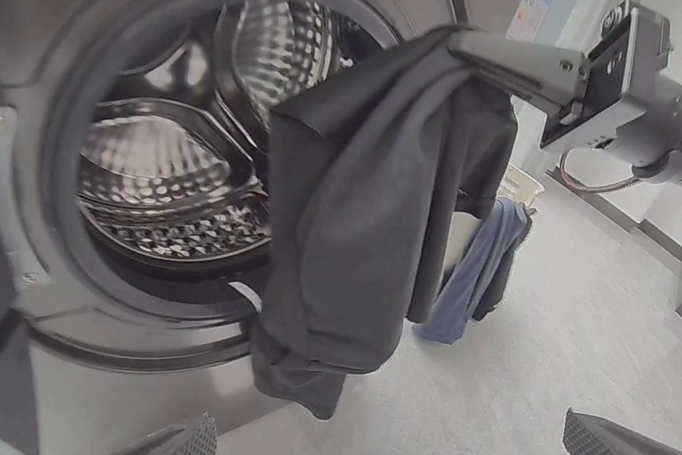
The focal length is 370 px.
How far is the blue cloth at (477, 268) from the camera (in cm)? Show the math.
True span ≈ 35.2 cm
Opposite edges: (432, 340), (518, 204)
Span in pixels = √((518 - 432)² + (340 - 204)²) = 161 px
Distance = focal length · true span / span in pixels = 370 · 35.2 / 161 = 80.9 cm
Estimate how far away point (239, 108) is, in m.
0.53
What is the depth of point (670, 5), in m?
1.51
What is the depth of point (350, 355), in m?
0.20
